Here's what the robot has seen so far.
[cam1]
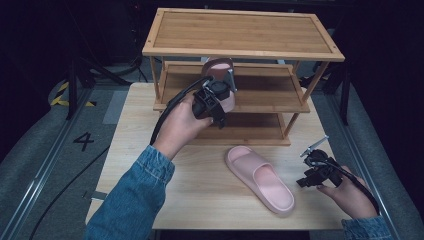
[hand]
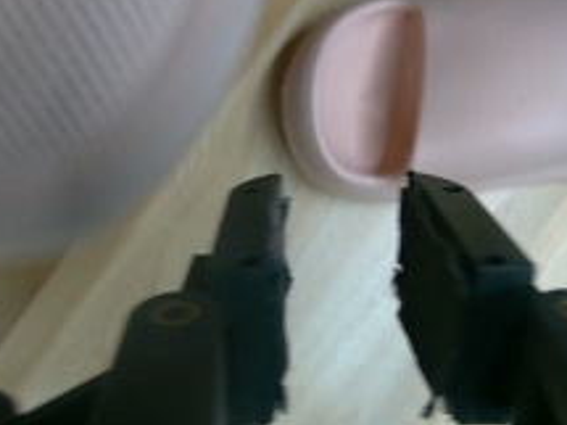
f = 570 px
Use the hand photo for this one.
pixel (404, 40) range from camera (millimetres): 268
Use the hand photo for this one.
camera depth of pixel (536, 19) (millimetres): 245
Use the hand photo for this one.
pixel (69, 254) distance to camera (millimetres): 289
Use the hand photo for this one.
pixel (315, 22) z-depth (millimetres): 302
